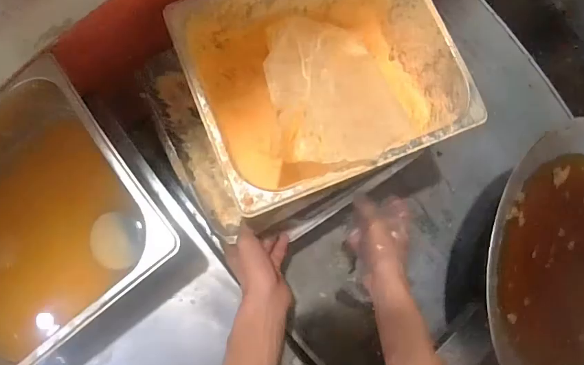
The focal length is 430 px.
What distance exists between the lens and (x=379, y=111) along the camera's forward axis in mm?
495

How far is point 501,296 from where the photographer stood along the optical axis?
0.56 m

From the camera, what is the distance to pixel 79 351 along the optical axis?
47.7 centimetres

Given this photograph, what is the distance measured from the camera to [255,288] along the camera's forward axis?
0.45 meters

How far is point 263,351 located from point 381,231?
20.7 centimetres

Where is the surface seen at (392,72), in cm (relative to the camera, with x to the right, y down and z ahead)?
(15.5, -16.9, 62.6)

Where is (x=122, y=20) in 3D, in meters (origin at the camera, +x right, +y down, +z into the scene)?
(-0.200, -0.196, 0.452)

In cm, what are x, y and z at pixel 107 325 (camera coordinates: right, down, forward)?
(-23.7, 18.2, 48.5)

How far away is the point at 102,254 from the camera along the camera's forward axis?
0.46m

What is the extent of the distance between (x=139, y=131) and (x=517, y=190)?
54.5 cm

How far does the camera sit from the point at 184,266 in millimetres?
506

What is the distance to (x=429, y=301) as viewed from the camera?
76.1cm

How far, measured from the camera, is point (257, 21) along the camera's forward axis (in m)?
0.55

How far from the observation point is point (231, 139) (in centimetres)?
57.0

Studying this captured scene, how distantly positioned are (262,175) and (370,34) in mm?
288
